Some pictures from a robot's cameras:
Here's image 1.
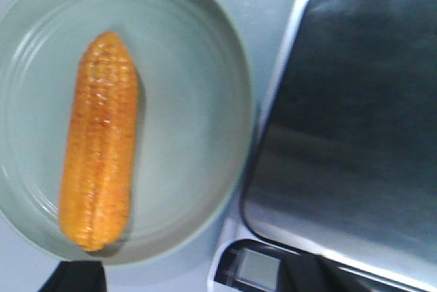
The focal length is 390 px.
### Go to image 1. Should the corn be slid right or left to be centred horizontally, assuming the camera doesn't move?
right

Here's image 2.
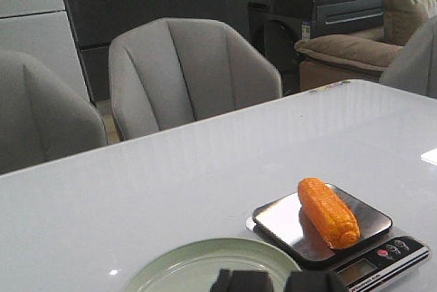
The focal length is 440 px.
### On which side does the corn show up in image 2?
right

